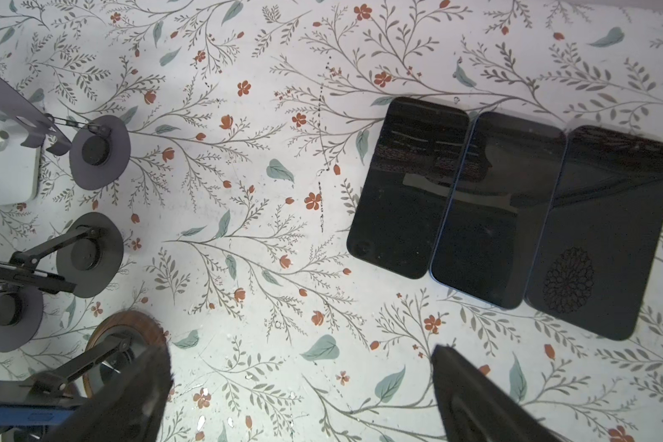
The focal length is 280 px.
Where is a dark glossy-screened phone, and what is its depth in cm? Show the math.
Position in the image: (620, 169)
Endpoints: (576, 325), (628, 134)
Size in the image = √((628 − 576)² + (325 − 134)²) = 198 px
Real size ≈ 14.9 cm
Distance from the camera = focal length × real size ÷ size in the image = 280 × 14.9 ÷ 198 = 21.1 cm
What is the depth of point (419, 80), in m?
0.28
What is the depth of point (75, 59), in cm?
37.2
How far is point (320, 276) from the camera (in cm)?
26.5
